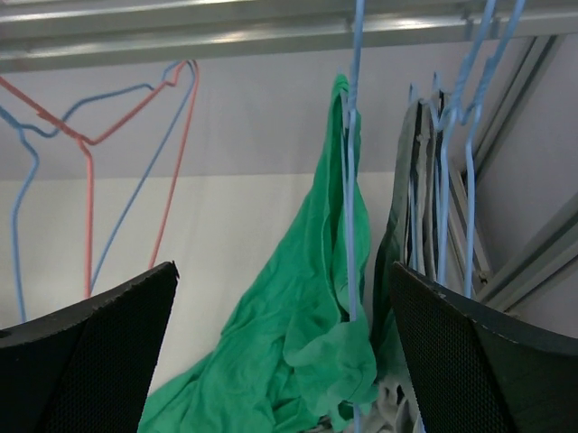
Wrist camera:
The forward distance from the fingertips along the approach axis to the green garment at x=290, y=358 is 65 mm.
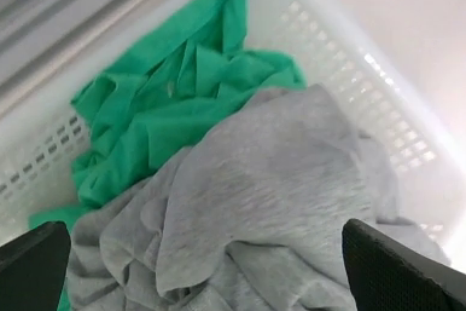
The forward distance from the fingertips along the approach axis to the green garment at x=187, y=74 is 191 mm.
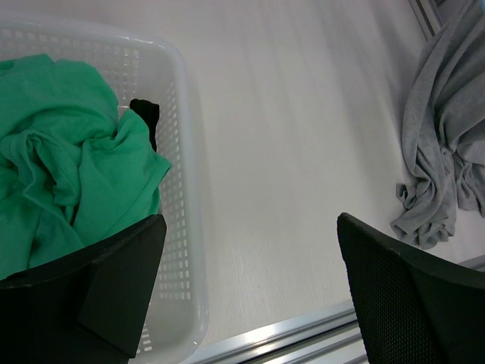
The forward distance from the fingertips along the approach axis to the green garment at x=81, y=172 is 79 mm.
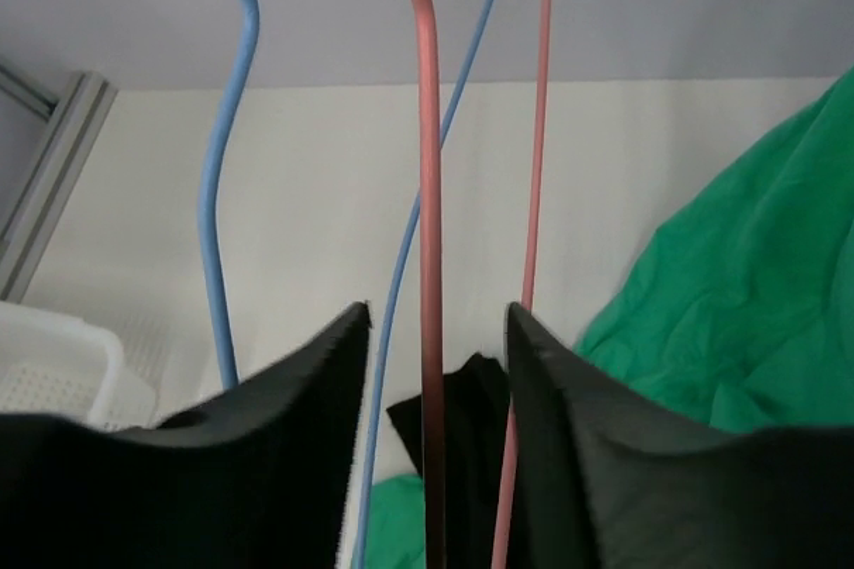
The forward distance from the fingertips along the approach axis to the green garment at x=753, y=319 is 144 mm.
